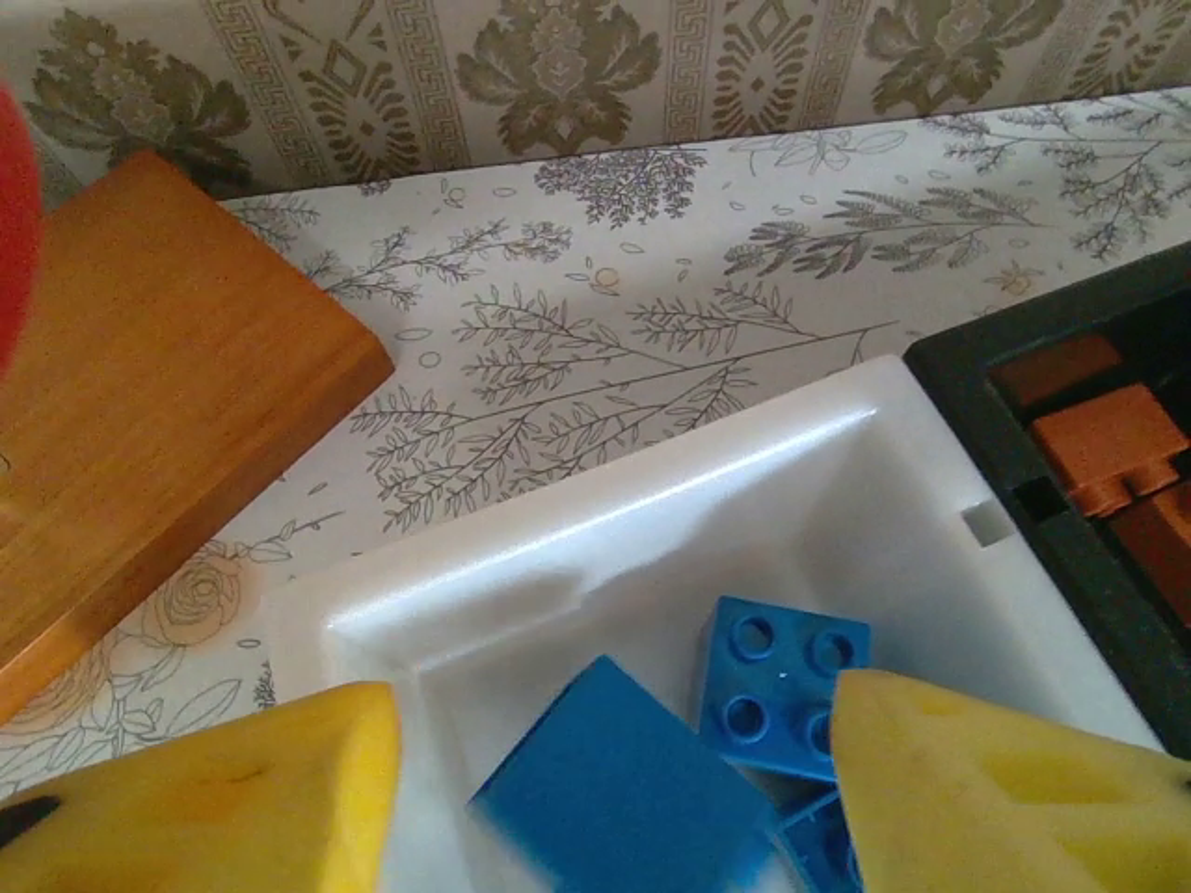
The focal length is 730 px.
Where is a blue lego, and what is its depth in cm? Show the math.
Position in the image: (775, 659)
Edges: (765, 768), (795, 609)
Span in pixels = √((795 − 765)² + (768 − 609)²) = 162 px
Actual span ≈ 3.2 cm
Distance = focal length × actual span / span in pixels = 730 × 3.2 / 162 = 14.4 cm
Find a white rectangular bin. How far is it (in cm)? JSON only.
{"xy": [838, 501], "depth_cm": 15.1}
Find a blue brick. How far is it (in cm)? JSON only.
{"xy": [812, 828], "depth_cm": 15.0}
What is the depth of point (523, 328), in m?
0.230
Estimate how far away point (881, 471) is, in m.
0.133
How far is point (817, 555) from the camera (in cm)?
17.6
